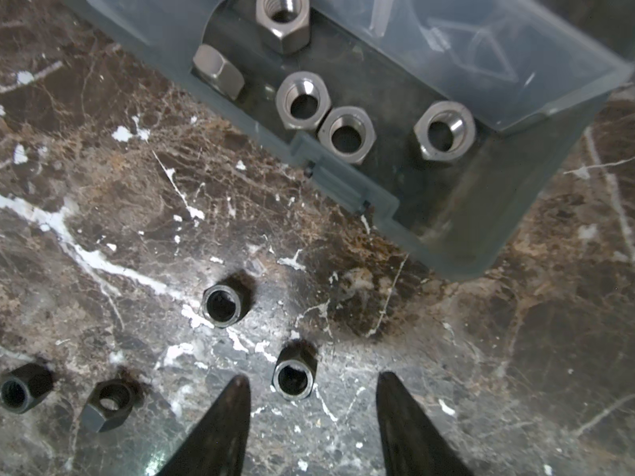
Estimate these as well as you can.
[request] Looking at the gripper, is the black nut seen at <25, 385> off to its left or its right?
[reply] left
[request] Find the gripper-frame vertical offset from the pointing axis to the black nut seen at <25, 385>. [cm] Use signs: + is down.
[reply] 4.7
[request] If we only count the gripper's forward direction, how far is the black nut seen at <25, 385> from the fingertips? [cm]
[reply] 3.6
